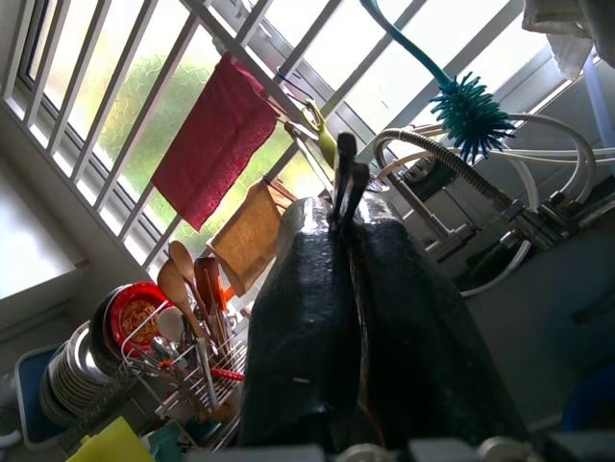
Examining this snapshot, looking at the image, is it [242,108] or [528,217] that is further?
[242,108]

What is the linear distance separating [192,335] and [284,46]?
2.114ft

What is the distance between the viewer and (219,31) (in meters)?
0.877

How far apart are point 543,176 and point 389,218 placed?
0.536 metres

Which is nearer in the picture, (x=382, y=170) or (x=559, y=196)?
(x=559, y=196)

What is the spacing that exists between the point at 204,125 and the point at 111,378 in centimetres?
64.6

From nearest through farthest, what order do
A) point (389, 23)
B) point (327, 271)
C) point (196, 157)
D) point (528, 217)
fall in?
point (327, 271), point (528, 217), point (389, 23), point (196, 157)

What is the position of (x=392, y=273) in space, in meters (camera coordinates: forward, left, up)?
(0.064, -0.015, -0.008)

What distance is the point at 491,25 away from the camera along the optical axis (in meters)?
0.604

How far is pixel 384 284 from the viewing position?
6.3 cm

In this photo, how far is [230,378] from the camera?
728 mm

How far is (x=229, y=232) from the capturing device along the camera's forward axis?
841mm

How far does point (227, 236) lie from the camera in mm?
845

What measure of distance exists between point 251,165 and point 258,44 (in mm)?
274

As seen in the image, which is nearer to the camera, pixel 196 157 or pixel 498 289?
pixel 498 289

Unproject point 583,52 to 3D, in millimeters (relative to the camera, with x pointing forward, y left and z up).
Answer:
(451, -330, 201)

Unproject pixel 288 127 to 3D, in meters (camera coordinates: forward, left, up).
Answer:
(0.773, 0.031, 0.192)

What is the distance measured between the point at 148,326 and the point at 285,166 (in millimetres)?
474

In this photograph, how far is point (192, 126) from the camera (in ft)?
3.181

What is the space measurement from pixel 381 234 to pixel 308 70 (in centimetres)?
84.8

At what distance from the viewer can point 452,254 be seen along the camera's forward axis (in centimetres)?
56.0

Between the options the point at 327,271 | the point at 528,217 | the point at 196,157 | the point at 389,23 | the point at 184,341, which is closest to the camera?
the point at 327,271

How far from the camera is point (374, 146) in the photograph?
1.815 ft
